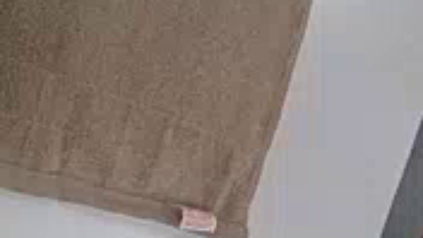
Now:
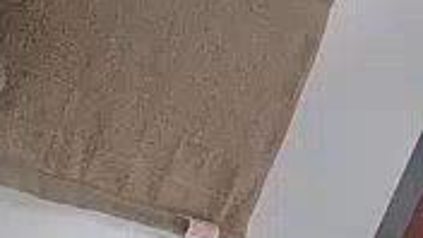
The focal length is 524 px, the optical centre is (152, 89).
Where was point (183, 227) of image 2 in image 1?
[177, 217]
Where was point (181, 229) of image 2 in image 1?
[174, 220]
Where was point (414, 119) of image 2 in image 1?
[416, 93]
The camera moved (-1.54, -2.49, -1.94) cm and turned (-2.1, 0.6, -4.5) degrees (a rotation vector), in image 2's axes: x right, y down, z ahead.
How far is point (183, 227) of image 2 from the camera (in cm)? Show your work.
Same point in image 1: (177, 217)
Lens distortion: small
Corrected for the turn = (177, 217) rotated by (2.1, -0.6, 4.5) degrees = (162, 198)
Disparity in y = 198 - 227 = -29 px
Pixels from centre = 198 - 89 = 109 px
Depth = (focal length · move down - pixels from centre · move ahead) / disparity = (524 · (-2.49) - 109 · (-1.94)) / (-29) = (-1304.76 - (-211.46)) / (-29) = -1093.3 / (-29) = 37.7 cm
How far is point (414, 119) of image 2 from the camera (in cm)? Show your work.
Same point in image 1: (416, 93)
Lens distortion: small
Corrected for the turn = (416, 93) rotated by (2.1, -0.6, 4.5) degrees = (409, 94)
Disparity in y = 94 - 119 = -25 px
Pixels from centre = 94 - 89 = 5 px
Depth = (focal length · move down - pixels from centre · move ahead) / disparity = (524 · (-2.49) - 5 · (-1.94)) / (-25) = (-1304.76 - (-9.7)) / (-25) = -1295.06 / (-25) = 51.8 cm
